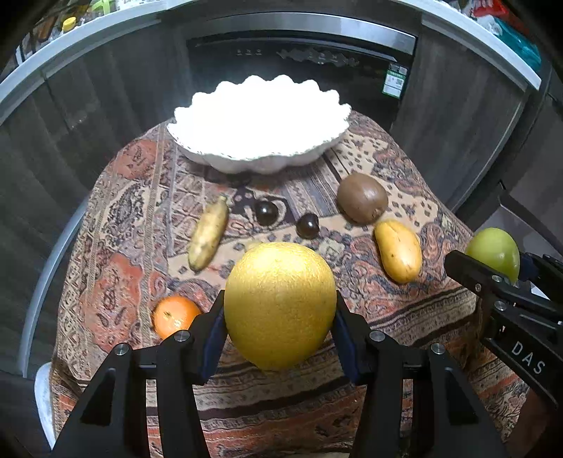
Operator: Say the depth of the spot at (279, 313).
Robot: 8.1 centimetres.
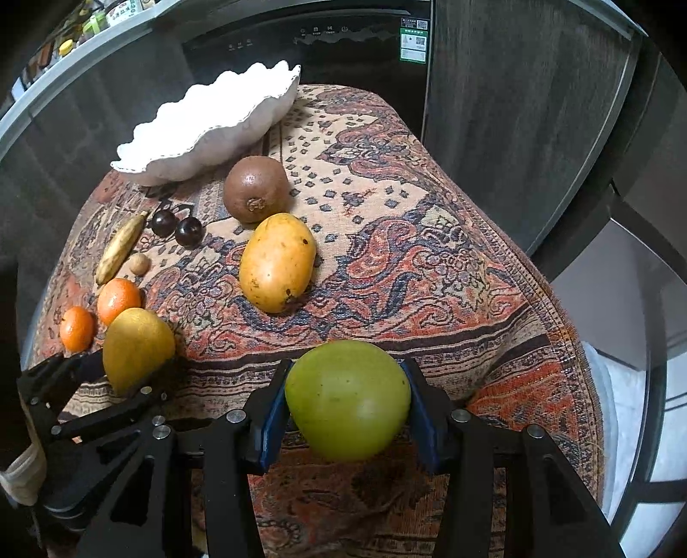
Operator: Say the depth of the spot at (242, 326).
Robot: 16.9 centimetres.
